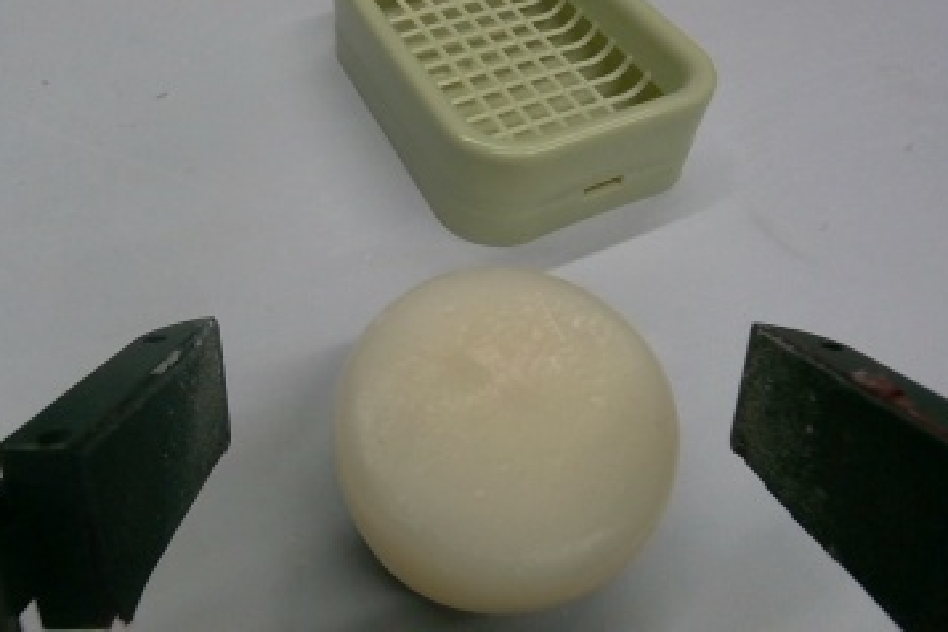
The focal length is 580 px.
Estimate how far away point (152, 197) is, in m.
0.178
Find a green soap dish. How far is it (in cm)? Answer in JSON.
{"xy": [537, 94], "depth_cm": 18.0}
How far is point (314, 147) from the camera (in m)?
0.190
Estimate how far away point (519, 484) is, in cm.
9.8
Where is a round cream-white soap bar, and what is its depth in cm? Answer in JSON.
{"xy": [505, 410], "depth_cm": 10.4}
